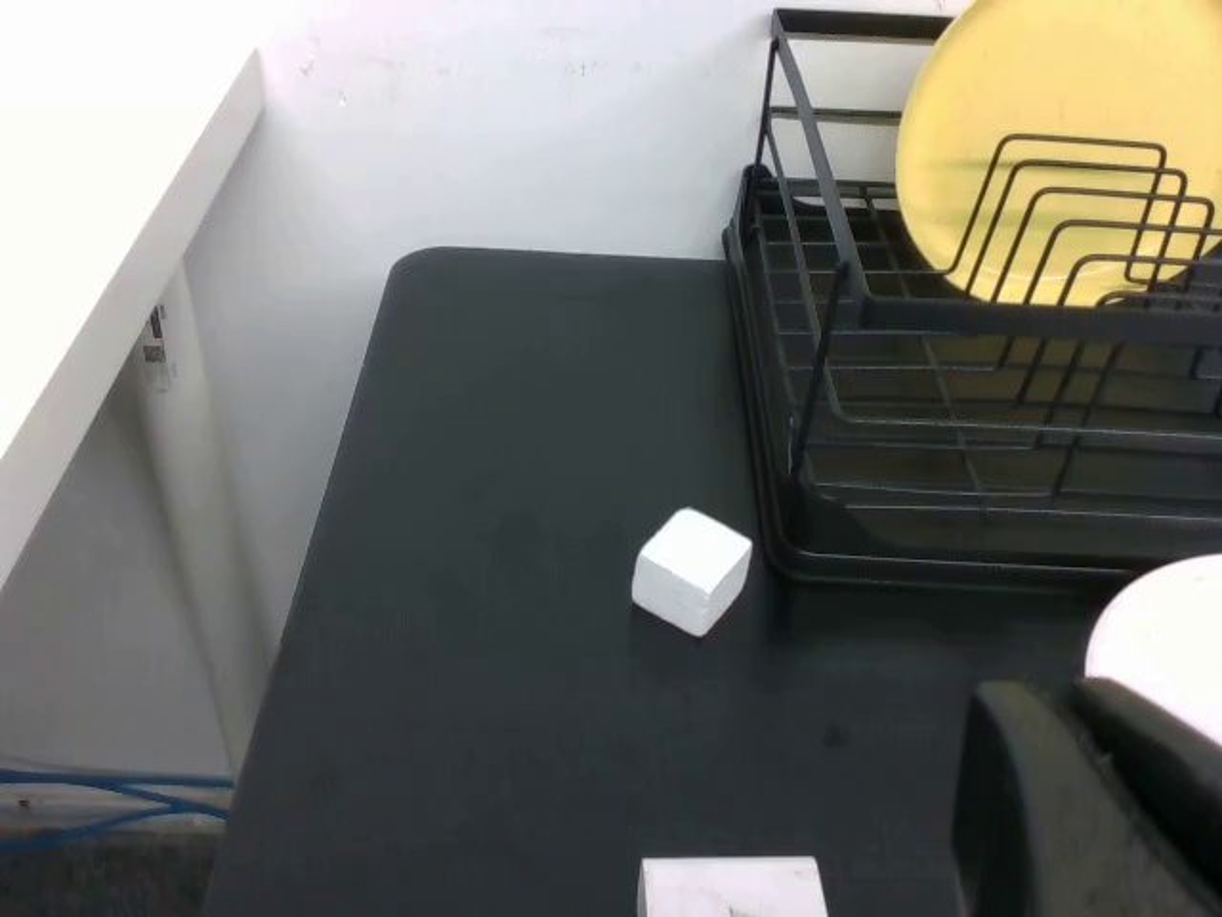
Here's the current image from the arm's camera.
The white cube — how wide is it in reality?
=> About 4.5 cm
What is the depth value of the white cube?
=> About 45.5 cm
